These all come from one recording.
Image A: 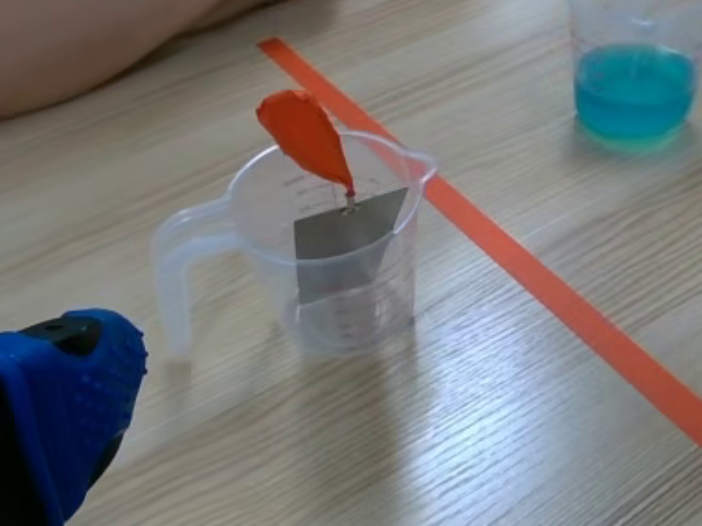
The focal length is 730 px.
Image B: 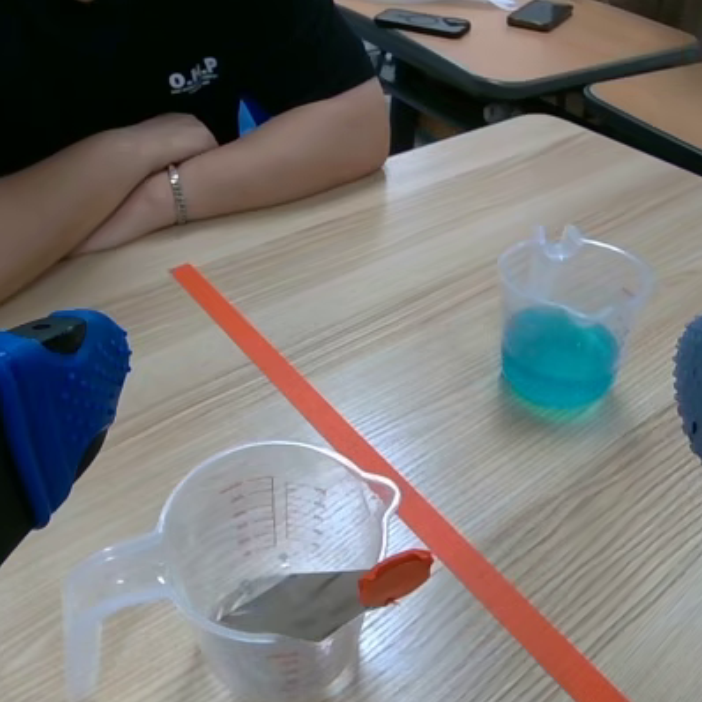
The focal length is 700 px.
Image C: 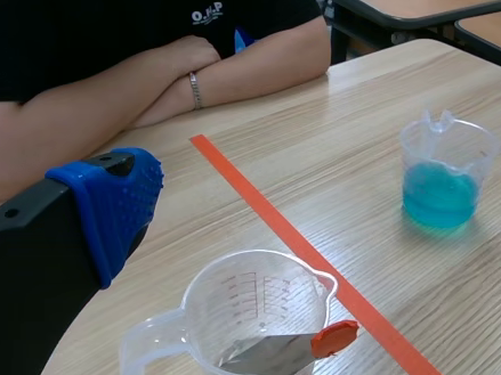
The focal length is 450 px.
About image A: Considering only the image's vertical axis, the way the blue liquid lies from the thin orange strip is up.
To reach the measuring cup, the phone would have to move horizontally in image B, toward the right.
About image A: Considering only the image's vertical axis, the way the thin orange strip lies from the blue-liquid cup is down.
